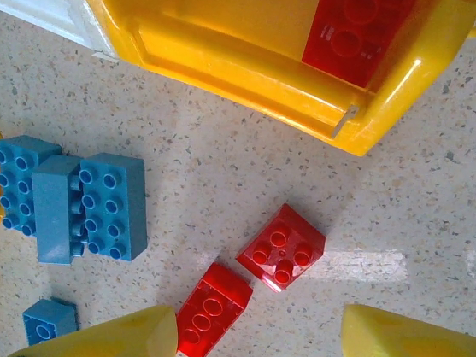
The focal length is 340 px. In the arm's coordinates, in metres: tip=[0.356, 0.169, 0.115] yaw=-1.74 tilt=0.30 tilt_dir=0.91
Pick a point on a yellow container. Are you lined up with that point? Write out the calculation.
Yellow container: pixel (235, 70)
Spot straight below the gripper: (306, 202)
Error right in the image ≈ -0.025 m
Error up in the image ≈ 0.069 m
Image right, in the arm's axes = (cos(yaw), sin(yaw)) = (cos(-1.74), sin(-1.74)) = (-0.168, -0.986)
Image up, in the arm's axes = (-sin(yaw), cos(yaw)) = (0.986, -0.168)
Move = error right · image right + error up · image up = -0.025 · (-0.168, -0.986) + 0.069 · (0.986, -0.168) = (0.072, 0.013) m
Goal = tip + move = (0.356, 0.169) + (0.072, 0.013) = (0.428, 0.182) m
Distance to move = √(0.072² + 0.013²) = 0.073 m
Lined up (within 0.02 m)? 0.073 ≥ 0.02, so no
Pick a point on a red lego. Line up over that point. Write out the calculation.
Red lego: pixel (355, 27)
Spot straight below the gripper: (306, 202)
Error right in the image ≈ 0.020 m
Error up in the image ≈ 0.085 m
Image right, in the arm's axes = (cos(yaw), sin(yaw)) = (cos(-1.74), sin(-1.74)) = (-0.168, -0.986)
Image up, in the arm's axes = (-sin(yaw), cos(yaw)) = (0.986, -0.168)
Move = error right · image right + error up · image up = 0.020 · (-0.168, -0.986) + 0.085 · (0.986, -0.168) = (0.080, -0.034) m
Goal = tip + move = (0.356, 0.169) + (0.080, -0.034) = (0.436, 0.135) m
Distance to move = √(0.080² + (-0.034)²) = 0.087 m
Lined up already (within 0.02 m)? 0.087 ≥ 0.02, so no
